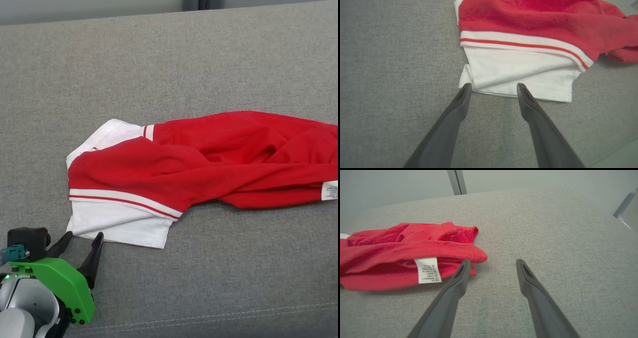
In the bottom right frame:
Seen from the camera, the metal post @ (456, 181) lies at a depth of 61 centimetres.
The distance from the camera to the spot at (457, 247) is 14 centimetres.
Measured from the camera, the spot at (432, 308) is 6 centimetres away.
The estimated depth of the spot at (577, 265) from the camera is 17 centimetres.
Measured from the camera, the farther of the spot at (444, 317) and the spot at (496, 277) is the spot at (496, 277).
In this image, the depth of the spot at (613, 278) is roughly 15 centimetres.
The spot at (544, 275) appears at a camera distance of 16 centimetres.
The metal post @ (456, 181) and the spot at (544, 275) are 66 centimetres apart.
